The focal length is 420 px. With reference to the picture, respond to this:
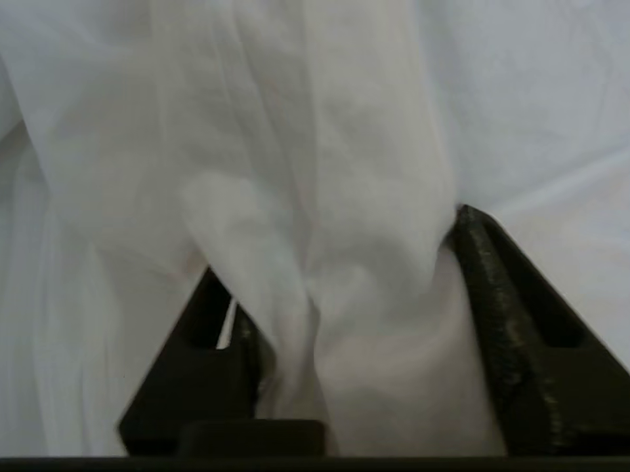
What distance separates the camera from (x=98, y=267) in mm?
188

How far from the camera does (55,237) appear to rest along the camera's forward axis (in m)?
0.189

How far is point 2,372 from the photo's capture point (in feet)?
0.568

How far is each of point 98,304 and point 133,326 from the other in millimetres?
18

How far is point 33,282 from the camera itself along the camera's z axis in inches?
7.22

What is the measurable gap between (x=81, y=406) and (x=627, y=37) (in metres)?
0.426

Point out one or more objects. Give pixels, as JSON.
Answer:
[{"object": "duvet", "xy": [321, 197]}]

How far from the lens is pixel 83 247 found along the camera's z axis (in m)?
0.189

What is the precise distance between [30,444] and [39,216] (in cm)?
9.3

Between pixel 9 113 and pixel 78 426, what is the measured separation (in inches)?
5.03

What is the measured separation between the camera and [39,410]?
6.75 inches

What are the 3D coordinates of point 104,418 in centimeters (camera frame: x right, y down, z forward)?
(-8.5, 7.4, 17.4)

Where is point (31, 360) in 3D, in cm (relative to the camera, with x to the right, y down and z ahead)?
(-11.5, 5.1, 17.6)

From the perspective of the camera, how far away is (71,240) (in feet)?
0.620

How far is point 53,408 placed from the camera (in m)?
0.172
